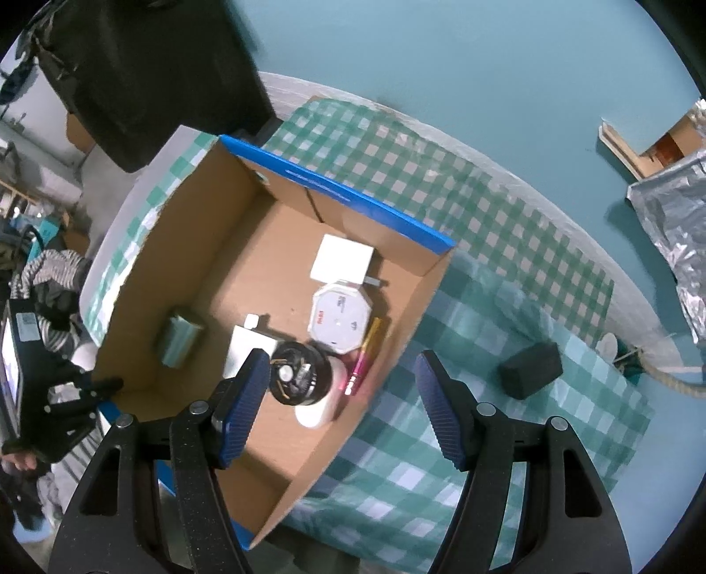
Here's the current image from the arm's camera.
Of point (144, 390) and point (467, 198), the one in front from the camera's view is point (144, 390).
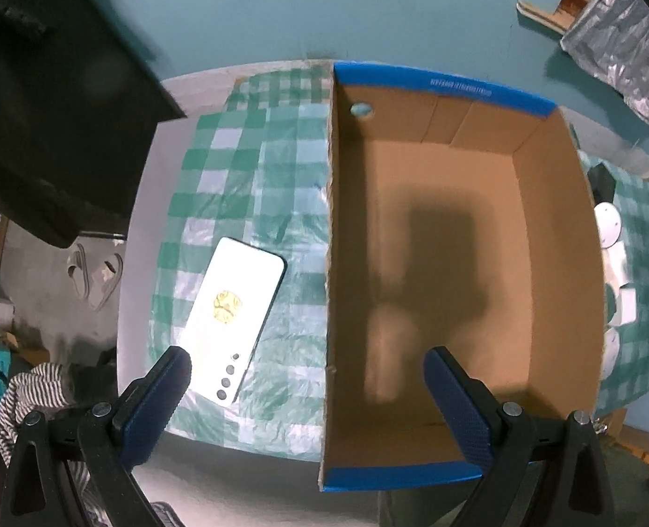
Of point (246, 135) and point (528, 133), the one in front from the camera's view is point (528, 133).
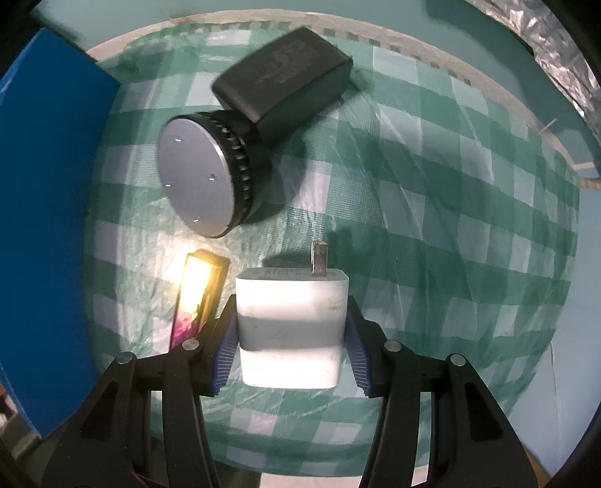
Of point (217, 224) and point (236, 261), the one in front from the camera's view is point (217, 224).
